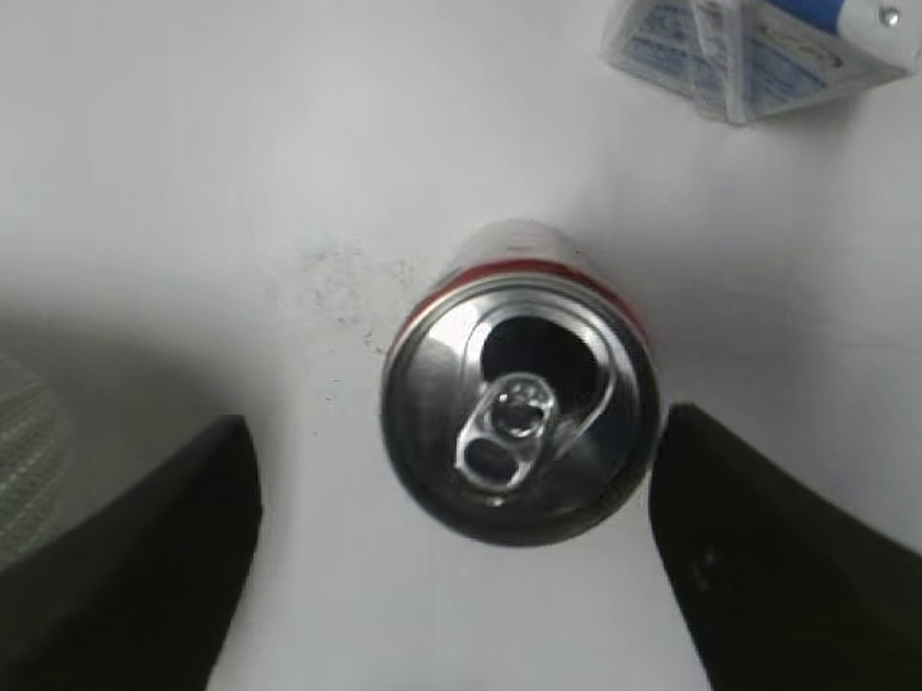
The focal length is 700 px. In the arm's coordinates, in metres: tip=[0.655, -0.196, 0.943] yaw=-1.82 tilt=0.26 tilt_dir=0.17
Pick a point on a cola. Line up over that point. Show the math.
Cola: at (522, 418)
Spot straight below the gripper: (464, 436)
Offset right in the picture ≈ 0.011 m
Offset up in the picture ≈ 0.004 m
Picture right, in the arm's axes = (cos(yaw), sin(yaw)) = (cos(-1.82), sin(-1.82)) = (-0.247, -0.969)
Picture up, in the arm's axes = (-sin(yaw), cos(yaw)) = (0.969, -0.247)
Move = offset right × picture right + offset up × picture up = 0.011 × (-0.247, -0.969) + 0.004 × (0.969, -0.247) = (0.001, -0.012) m
Goal = tip + move = (0.655, -0.196) + (0.001, -0.012) = (0.656, -0.208) m
Distance to move = √(0.001² + (-0.012)²) = 0.012 m
Lined up to begin with (within 0.02 m)? 0.012 < 0.02, so yes
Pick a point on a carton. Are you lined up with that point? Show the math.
Carton: at (749, 49)
Spot straight below the gripper: (464, 436)
Offset right in the picture ≈ 0.069 m
Offset up in the picture ≈ 0.082 m
Picture right, in the arm's axes = (cos(yaw), sin(yaw)) = (cos(-1.82), sin(-1.82)) = (-0.247, -0.969)
Picture up, in the arm's axes = (-sin(yaw), cos(yaw)) = (0.969, -0.247)
Move = offset right × picture right + offset up × picture up = 0.069 × (-0.247, -0.969) + 0.082 × (0.969, -0.247) = (0.062, -0.087) m
Goal = tip + move = (0.655, -0.196) + (0.062, -0.087) = (0.717, -0.283) m
Distance to move = √(0.062² + (-0.087)²) = 0.107 m
Lined up (within 0.02 m)? 0.107 ≥ 0.02, so no
